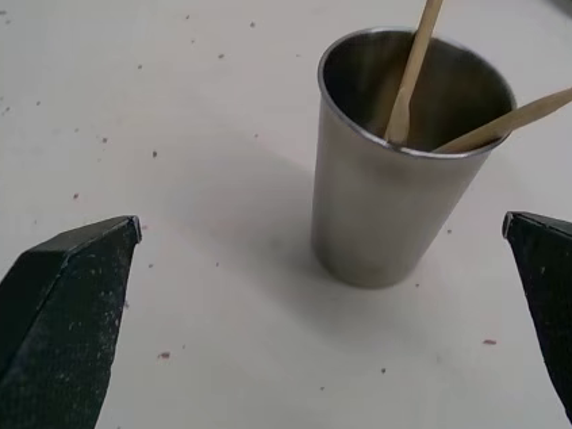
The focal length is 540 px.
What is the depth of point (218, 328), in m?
0.20
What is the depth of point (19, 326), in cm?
6.3
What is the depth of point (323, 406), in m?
0.19
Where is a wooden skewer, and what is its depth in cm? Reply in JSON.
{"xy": [419, 37], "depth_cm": 18.2}
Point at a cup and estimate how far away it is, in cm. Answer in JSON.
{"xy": [402, 159], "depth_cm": 16.1}
